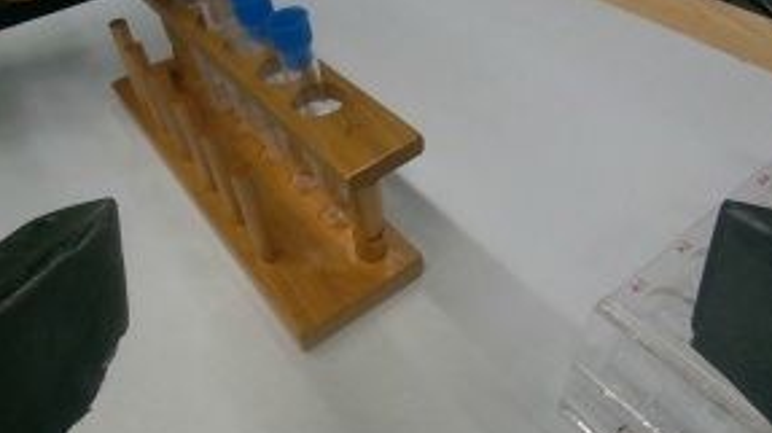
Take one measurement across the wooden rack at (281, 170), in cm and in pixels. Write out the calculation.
Real size ~ 17.3 cm
Edge pixels: (192, 11), (395, 290)
Apparent size = sqrt((395 - 192)**2 + (290 - 11)**2) = 345 px
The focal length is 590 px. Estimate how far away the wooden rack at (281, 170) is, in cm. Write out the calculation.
Depth = focal length * real size / apparent size = 590 * 17.3 / 345 = 29.6 cm
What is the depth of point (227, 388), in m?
0.24
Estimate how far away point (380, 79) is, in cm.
39.1
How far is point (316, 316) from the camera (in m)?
0.25
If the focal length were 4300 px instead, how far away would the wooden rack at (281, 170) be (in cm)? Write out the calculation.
Depth = focal length * real size / apparent size = 4300 * 17.3 / 345 = 215.6 cm
